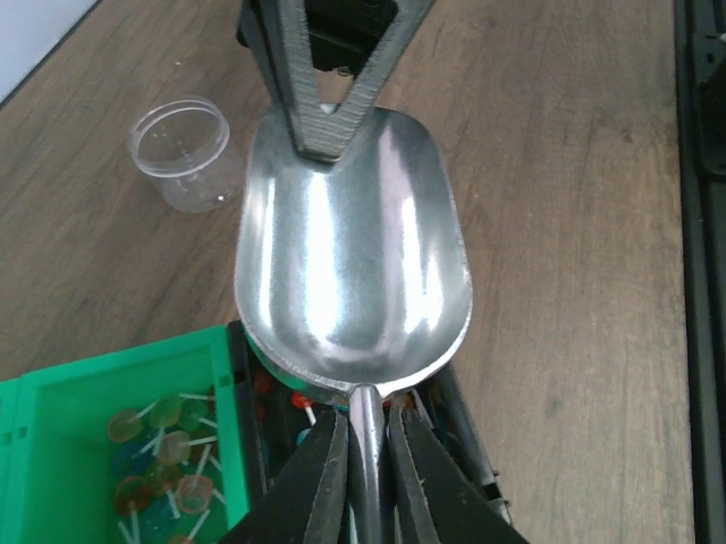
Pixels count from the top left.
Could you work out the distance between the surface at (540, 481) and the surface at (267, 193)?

~26.2 cm

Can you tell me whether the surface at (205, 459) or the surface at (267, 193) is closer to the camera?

the surface at (267, 193)

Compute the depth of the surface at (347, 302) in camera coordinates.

~11.8 cm

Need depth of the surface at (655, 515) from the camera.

~27.1 cm

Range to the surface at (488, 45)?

~49.2 cm

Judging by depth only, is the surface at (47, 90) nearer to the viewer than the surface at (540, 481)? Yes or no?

no

